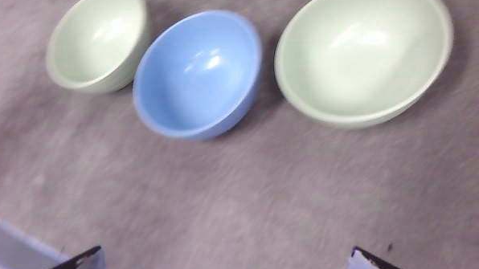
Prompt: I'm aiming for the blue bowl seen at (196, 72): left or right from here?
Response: Left

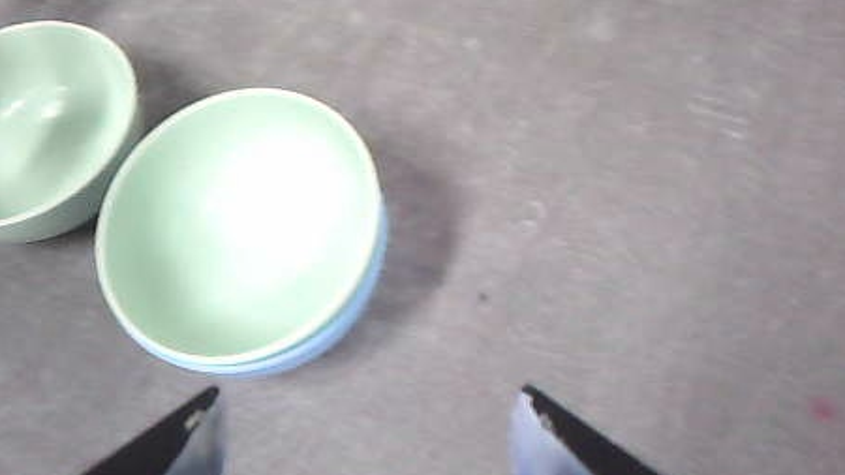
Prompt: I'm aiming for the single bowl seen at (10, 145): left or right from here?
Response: Left

